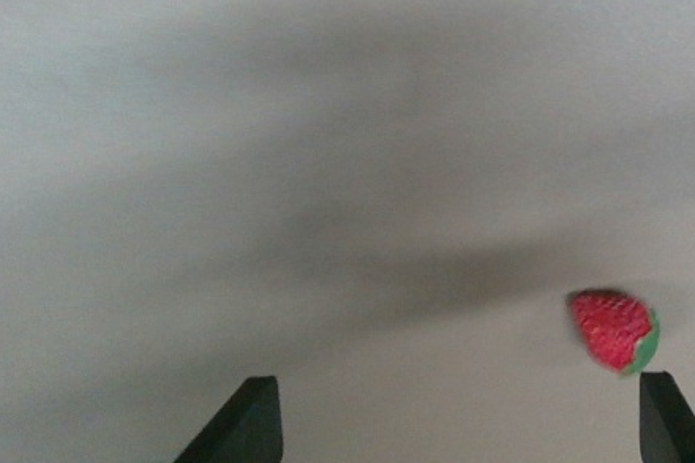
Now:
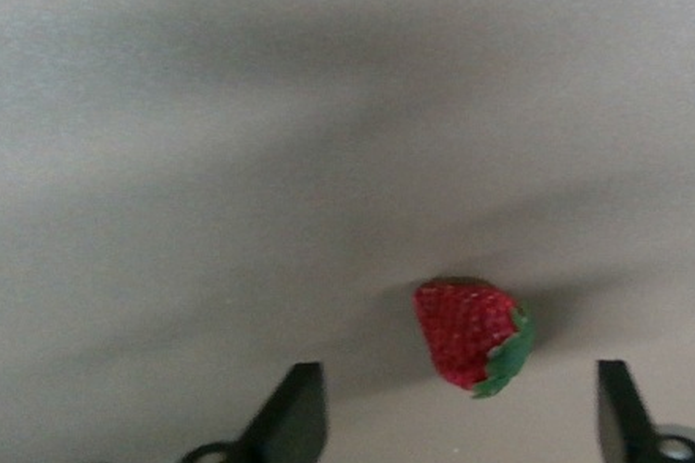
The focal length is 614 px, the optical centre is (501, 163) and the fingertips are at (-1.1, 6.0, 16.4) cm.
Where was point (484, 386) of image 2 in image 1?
[629, 368]
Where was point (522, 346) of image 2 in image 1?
[655, 339]
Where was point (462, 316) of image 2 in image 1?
[612, 318]
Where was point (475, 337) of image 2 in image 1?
[623, 333]
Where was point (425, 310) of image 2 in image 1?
[583, 313]
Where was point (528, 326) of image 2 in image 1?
[658, 324]
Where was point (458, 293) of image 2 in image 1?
[607, 301]
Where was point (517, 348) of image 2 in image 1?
[652, 340]
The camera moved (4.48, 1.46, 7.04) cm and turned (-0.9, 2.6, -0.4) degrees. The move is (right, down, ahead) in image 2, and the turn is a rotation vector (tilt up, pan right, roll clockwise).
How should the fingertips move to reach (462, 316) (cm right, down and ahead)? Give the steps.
Match in image 1: (612, 318)
Lens distortion: small
With the camera's turn undone = (612, 318) rotated by (0.9, -2.6, 0.4) degrees = (582, 307)
Disparity in x = 582 - 462 = 120 px
Pixels from centre = 582 - 501 = 81 px
Depth = (focal length × move right - pixels from centre × move ahead) / disparity = (614 × 4.48 - 81 × 7.04) / 120 = (2750.72 - 570.24) / 120 = 2180.48 / 120 = 18.2 cm
Right of the camera = (x - centre x) × depth / focal length = (462 - 501) × 18.2 / 614 = -1.2 cm
Down from the camera = (y - centre y) × depth / focal length = (316 - 163) × 18.2 / 614 = 4.5 cm
Offset = (right, down, depth) - fingertips = (-1.2, 4.5, 18.2) - (-1.1, 6.0, 16.4) = (-0.1, -1.5, 1.8) cm
Between the fingers? no
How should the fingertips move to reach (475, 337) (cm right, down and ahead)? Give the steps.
Match in image 1: (623, 333)
Lens distortion: small
With the camera's turn undone = (623, 333) rotated by (0.9, -2.6, 0.4) degrees = (593, 322)
Disparity in x = 593 - 475 = 118 px
Pixels from centre = 593 - 501 = 92 px
Depth = (focal length × move right - pixels from centre × move ahead) / disparity = (614 × 4.48 - 92 × 7.04) / 118 = (2750.72 - 647.68) / 118 = 2103.04 / 118 = 17.8 cm
Right of the camera = (x - centre x) × depth / focal length = (475 - 501) × 17.8 / 614 = -0.8 cm
Down from the camera = (y - centre y) × depth / focal length = (337 - 163) × 17.8 / 614 = 5.0 cm
Offset = (right, down, depth) - fingertips = (-0.8, 5.0, 17.8) - (-1.1, 6.0, 16.4) = (0.3, -1.0, 1.4) cm
Between the fingers? no
